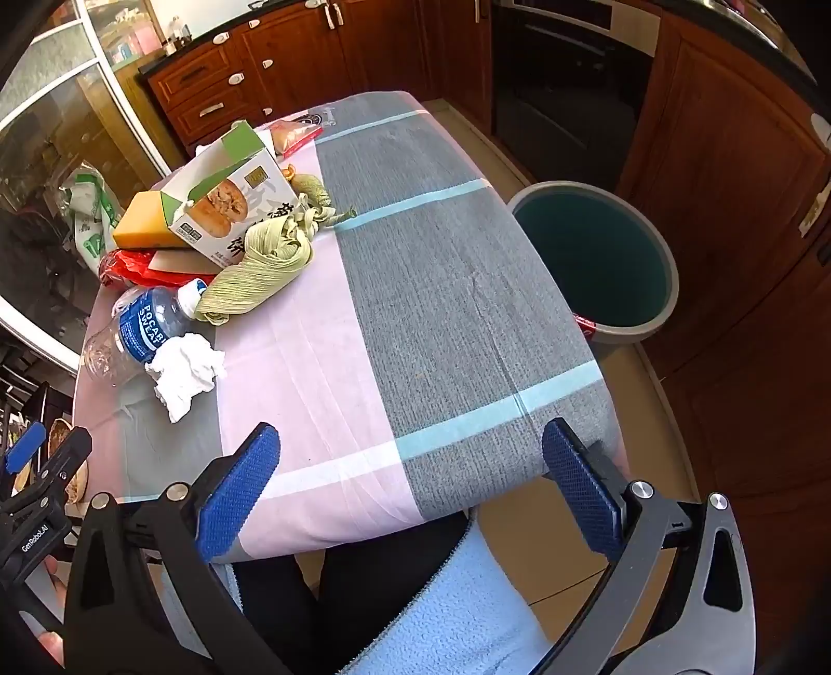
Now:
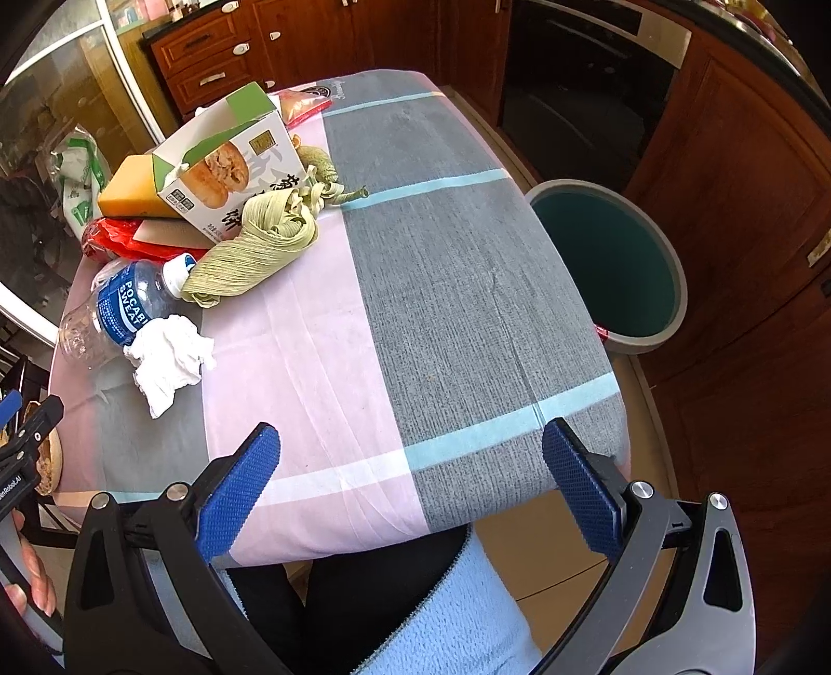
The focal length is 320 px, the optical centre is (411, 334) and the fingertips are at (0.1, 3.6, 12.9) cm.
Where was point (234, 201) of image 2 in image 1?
[237, 230]
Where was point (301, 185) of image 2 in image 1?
[295, 211]
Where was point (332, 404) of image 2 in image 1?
[330, 404]
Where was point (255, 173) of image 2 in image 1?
[253, 204]
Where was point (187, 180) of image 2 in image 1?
[193, 215]
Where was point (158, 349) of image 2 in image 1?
[176, 362]
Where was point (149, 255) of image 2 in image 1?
[164, 281]
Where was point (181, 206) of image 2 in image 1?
[190, 237]
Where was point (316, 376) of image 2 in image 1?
[316, 380]
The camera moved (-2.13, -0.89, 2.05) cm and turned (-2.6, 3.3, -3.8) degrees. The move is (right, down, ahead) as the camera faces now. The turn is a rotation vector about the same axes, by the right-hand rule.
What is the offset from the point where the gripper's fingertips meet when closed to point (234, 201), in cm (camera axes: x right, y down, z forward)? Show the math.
Match in image 1: (237, 230)
Lens distortion: too large to triangulate
Depth by eye ~ 19.6 cm
Right of the camera ~ -13.1 cm
Down from the camera ~ -9.9 cm
Offset = (right, down, depth) - fingertips = (-13.1, -9.9, 19.6) - (0.1, 3.6, 12.9) = (-13.2, -13.5, 6.7) cm
Would the fingertips close on that exact spot? no
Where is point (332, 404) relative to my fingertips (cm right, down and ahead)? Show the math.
Match in image 1: (330, 404)
Lens distortion: small
With the camera's turn undone = (330, 404) rotated by (2.6, -3.3, 3.8) degrees = (307, 384)
Disparity in x = 307 - 332 = -25 px
Pixels from centre = 307 - 411 = -104 px
Depth = (focal length * move right - pixels from centre * move ahead) / disparity = (320 * (-2.13) - (-104) * 2.05) / (-25) = (-681.6 - (-213.2)) / (-25) = -468.4 / (-25) = 18.7 cm
Right of the camera ~ -4.8 cm
Down from the camera ~ 4.3 cm
Offset = (right, down, depth) - fingertips = (-4.8, 4.3, 18.7) - (0.1, 3.6, 12.9) = (-4.9, 0.7, 5.8) cm
Would the fingertips close on that exact spot? no
